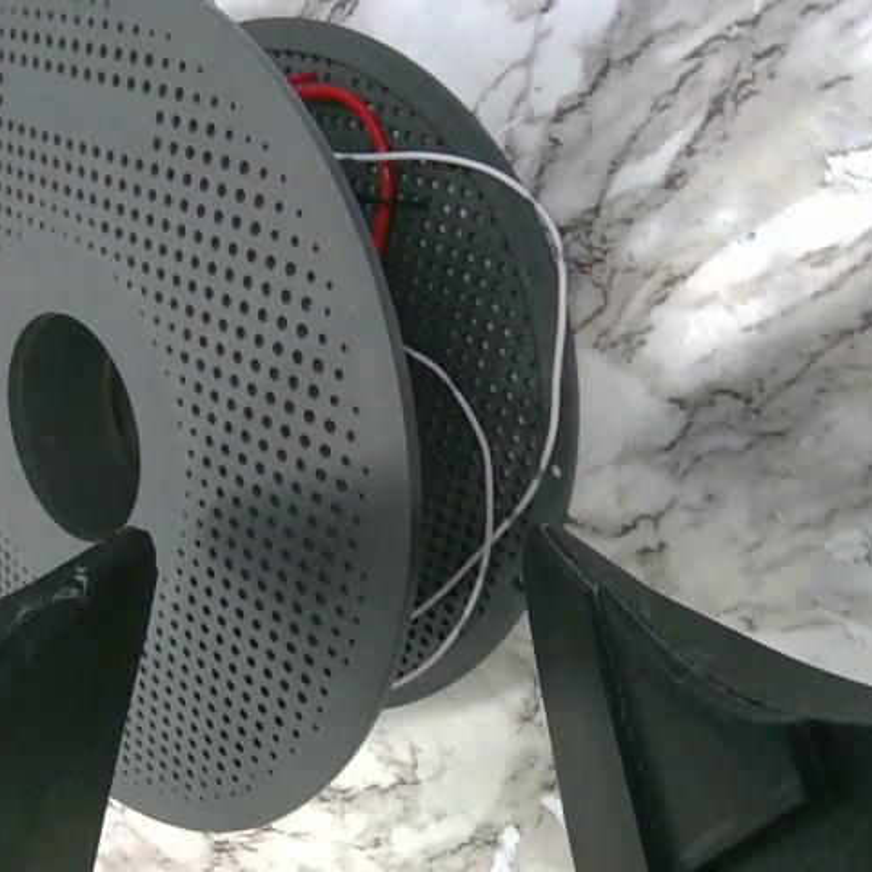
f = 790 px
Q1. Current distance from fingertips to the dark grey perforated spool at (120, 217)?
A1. 0.077 m.

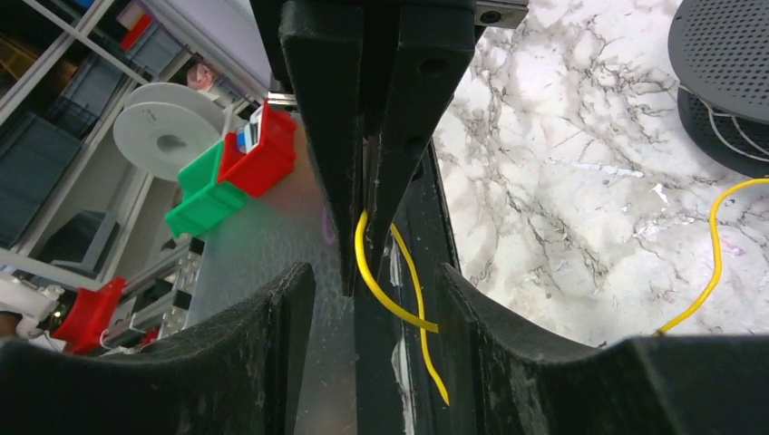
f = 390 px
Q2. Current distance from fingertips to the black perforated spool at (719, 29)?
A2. 0.298 m.

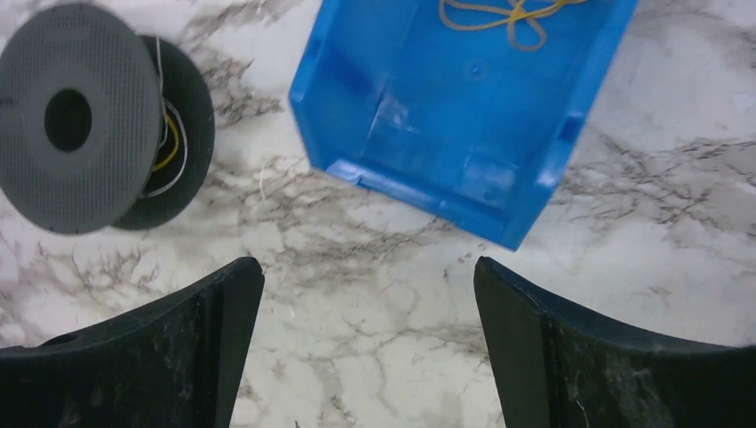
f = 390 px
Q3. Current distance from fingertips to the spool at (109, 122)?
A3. 0.292 m.

